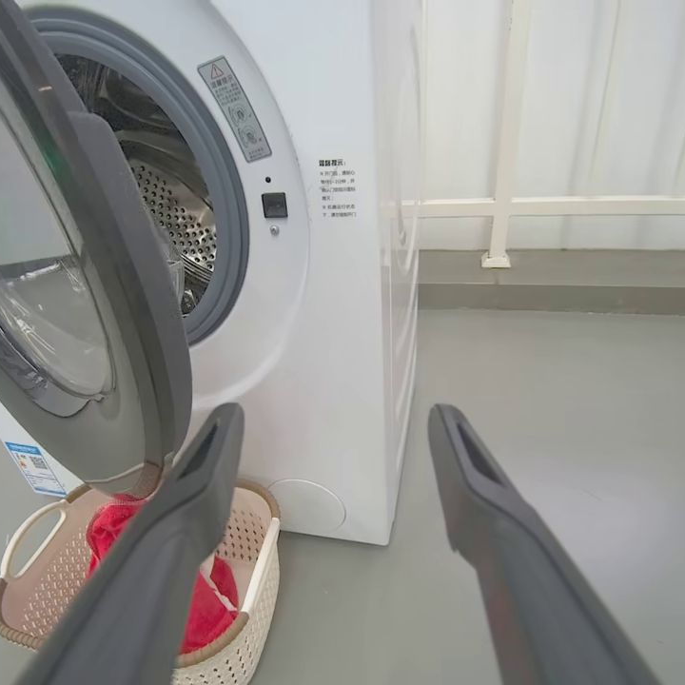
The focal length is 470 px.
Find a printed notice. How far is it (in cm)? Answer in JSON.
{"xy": [336, 174], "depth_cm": 37.4}
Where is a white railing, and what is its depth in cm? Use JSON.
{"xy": [500, 207], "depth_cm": 115.1}
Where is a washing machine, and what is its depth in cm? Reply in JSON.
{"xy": [234, 303], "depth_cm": 48.9}
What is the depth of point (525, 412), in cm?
83.8
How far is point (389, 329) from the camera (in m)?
0.48
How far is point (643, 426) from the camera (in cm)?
76.8
